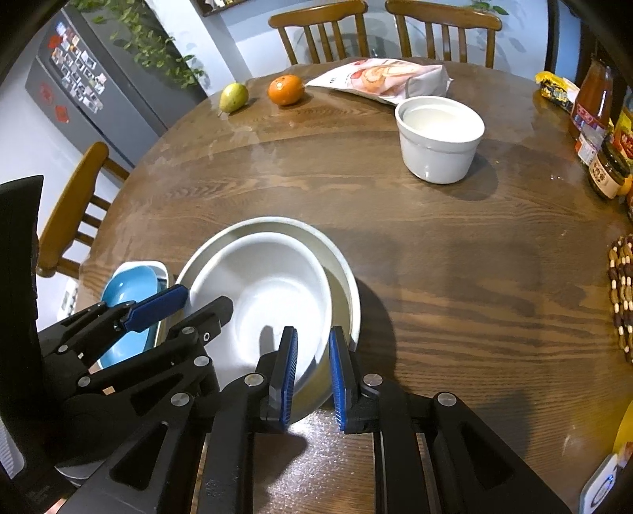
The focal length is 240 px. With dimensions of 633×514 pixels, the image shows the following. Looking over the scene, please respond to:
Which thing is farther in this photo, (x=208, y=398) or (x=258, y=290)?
(x=258, y=290)

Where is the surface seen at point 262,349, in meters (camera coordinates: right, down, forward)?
(-0.037, 0.055, 0.164)

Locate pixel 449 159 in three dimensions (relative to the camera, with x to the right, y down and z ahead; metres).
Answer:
(0.115, -0.095, 0.169)

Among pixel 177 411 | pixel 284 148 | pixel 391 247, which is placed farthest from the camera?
pixel 284 148

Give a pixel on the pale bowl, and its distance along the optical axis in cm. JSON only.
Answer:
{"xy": [340, 277], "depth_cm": 14.5}

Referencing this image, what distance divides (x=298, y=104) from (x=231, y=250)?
323mm

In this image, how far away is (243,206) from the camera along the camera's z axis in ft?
0.87

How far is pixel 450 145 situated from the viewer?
154mm

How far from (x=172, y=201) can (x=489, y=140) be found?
0.46 m

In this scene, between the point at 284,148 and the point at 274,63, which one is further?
the point at 274,63

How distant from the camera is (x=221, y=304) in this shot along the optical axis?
0.480 feet

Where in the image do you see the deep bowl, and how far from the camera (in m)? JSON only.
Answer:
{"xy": [439, 138], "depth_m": 0.155}

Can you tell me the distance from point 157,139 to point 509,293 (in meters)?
1.44

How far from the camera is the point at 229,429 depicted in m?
0.06

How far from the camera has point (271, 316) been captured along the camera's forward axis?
0.17m

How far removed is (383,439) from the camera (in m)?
0.05

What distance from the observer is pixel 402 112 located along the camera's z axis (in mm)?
186

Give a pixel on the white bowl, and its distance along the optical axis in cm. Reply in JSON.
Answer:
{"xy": [265, 293], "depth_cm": 17.8}

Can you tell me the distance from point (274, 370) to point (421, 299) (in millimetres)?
132

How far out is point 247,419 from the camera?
2.45 inches
